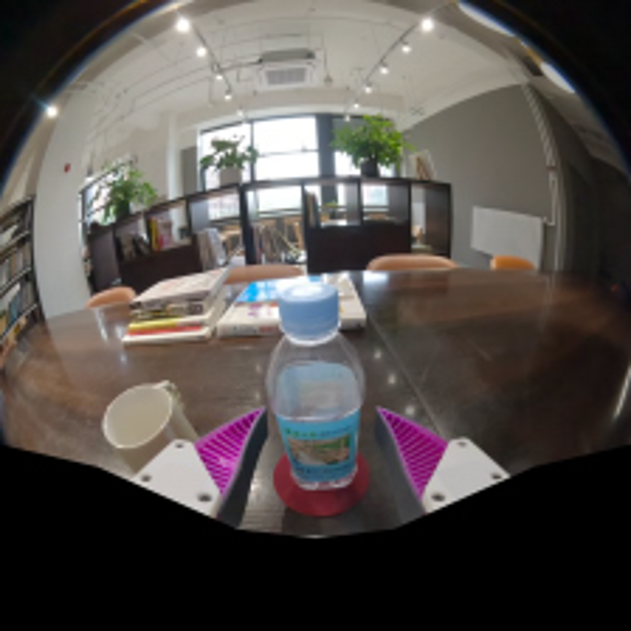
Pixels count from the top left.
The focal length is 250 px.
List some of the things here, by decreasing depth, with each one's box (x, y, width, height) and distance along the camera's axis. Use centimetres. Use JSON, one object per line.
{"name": "dark wooden bookshelf", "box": [87, 177, 364, 116], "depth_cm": 152.2}
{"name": "green potted plant", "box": [200, 138, 59, 48], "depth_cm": 144.7}
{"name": "green potted plant", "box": [332, 115, 82, 62], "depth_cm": 140.0}
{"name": "orange chair", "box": [490, 256, 45, 14], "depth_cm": 90.6}
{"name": "orange chair", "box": [366, 254, 93, 16], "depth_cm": 86.7}
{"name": "orange chair", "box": [225, 265, 79, 20], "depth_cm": 85.3}
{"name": "book", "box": [130, 268, 98, 42], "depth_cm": 51.5}
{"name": "book", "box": [217, 273, 149, 65], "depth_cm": 48.5}
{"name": "white mug", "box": [101, 380, 96, 93], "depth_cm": 17.1}
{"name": "red round coaster", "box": [273, 454, 96, 62], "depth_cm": 16.5}
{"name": "clear plastic water bottle", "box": [265, 282, 98, 208], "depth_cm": 12.4}

